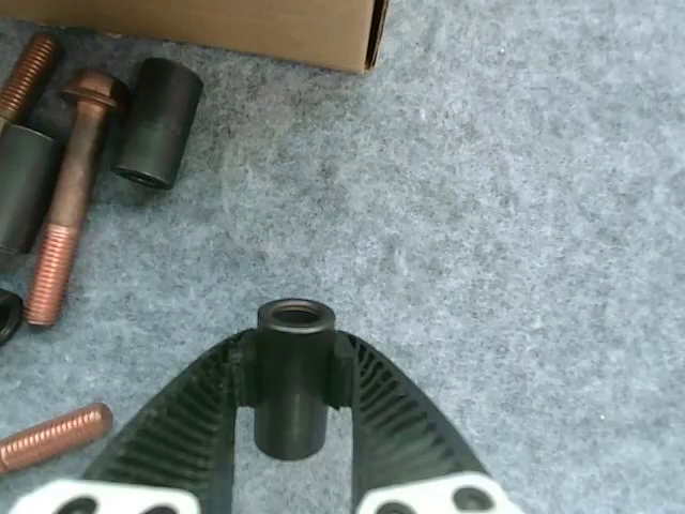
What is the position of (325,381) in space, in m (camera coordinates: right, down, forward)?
(-0.006, 0.031, 0.119)

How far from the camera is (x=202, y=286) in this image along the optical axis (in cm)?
15.0

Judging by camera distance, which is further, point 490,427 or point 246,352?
point 490,427

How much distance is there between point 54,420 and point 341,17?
5.43 inches

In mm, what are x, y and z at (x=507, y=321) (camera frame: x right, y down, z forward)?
(49, 20, 150)

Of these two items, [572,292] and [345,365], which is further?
[572,292]

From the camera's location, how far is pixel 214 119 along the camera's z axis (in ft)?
0.51

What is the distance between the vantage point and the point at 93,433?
140 millimetres

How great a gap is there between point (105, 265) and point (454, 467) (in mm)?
120

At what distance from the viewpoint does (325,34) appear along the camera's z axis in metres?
0.14

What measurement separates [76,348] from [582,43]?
0.19m

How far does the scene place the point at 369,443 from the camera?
3.51 inches

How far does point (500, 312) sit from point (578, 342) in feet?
0.08

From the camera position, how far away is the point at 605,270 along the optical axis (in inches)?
6.00

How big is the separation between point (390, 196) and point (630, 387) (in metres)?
0.10

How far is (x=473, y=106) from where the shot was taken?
0.16 m

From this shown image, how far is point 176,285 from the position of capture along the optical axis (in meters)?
0.15

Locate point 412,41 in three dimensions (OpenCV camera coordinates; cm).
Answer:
(2.0, -7.1, 15.9)

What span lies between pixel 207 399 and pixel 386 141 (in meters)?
0.10

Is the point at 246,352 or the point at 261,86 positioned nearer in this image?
the point at 246,352

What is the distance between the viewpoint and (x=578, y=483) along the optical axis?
146 millimetres
